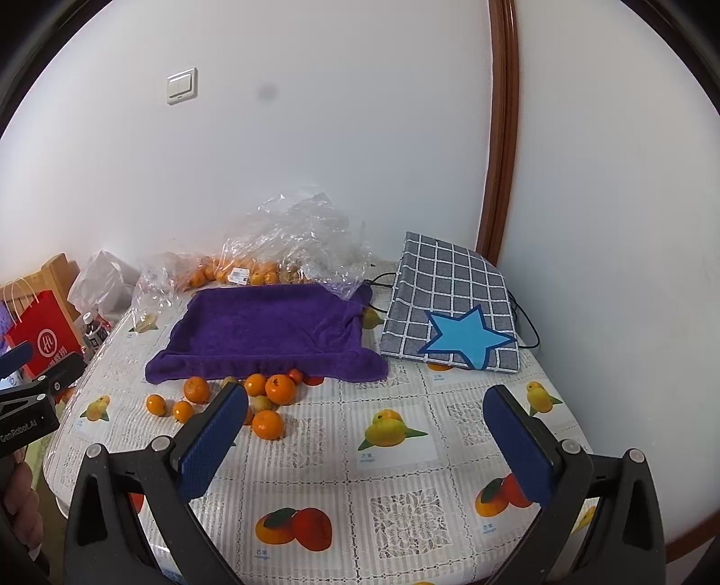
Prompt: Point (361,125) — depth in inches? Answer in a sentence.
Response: It's roughly 21.9 inches from the lens.

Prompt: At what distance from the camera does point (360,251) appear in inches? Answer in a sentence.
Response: It's 20.6 inches away.

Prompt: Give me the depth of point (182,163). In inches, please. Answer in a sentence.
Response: The depth is 21.1 inches.

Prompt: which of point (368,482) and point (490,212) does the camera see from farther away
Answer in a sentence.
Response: The more distant is point (490,212).

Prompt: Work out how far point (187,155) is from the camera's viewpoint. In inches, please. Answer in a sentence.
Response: It's roughly 20.7 inches from the lens.

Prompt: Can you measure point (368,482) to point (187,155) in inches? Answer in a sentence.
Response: It's about 30.9 inches.

